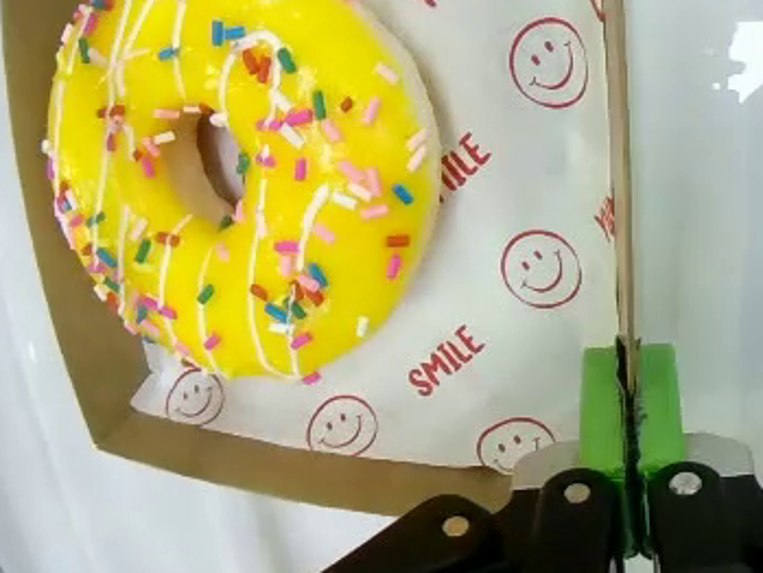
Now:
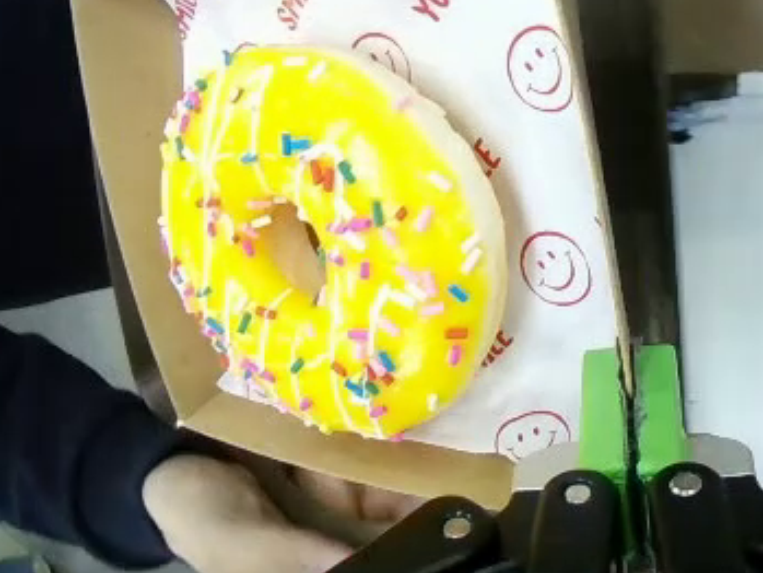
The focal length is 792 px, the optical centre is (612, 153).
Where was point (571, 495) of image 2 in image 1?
on the gripper
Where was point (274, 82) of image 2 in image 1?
moved
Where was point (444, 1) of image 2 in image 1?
moved
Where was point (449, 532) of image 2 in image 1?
on the gripper
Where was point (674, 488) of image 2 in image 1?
on the gripper
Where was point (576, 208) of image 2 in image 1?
moved
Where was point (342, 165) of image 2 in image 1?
moved
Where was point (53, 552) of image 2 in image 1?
out of view
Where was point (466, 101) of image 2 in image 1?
moved
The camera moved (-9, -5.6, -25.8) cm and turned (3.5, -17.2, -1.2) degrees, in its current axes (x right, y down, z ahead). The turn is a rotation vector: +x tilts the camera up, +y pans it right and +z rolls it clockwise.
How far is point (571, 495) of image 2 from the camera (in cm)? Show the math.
Match in image 1: it moves with the camera, so can't triangulate
Depth by eye ≈ 9.9 cm
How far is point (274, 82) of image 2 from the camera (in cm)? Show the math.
Match in image 1: it moved, so can't triangulate
Depth by eye ≈ 16.2 cm
